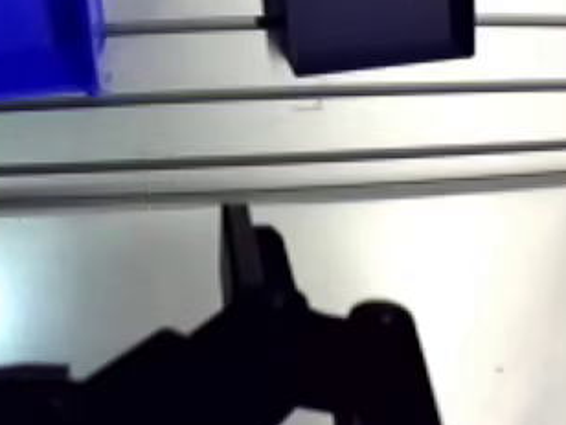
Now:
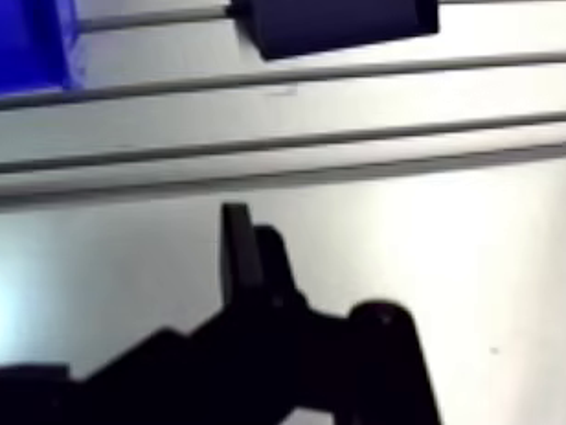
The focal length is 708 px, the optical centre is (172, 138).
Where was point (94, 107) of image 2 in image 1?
[115, 113]
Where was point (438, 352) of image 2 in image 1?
[444, 370]
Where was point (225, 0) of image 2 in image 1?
[257, 11]
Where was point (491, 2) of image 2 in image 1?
[524, 27]
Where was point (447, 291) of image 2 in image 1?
[458, 311]
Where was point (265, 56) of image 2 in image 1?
[296, 69]
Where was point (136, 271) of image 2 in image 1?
[149, 279]
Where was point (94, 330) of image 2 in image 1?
[102, 335]
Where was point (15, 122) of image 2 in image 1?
[33, 124]
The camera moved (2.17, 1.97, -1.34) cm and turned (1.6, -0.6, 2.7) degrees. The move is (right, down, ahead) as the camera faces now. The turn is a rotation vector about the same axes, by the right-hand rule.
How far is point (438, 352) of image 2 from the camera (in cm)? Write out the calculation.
Match in image 1: (444, 370)
Lens distortion: too large to triangulate
Estimated depth ≈ 57.6 cm
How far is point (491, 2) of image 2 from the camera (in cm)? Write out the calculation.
Match in image 1: (524, 27)
Lens distortion: too large to triangulate
Estimated depth ≈ 47.2 cm
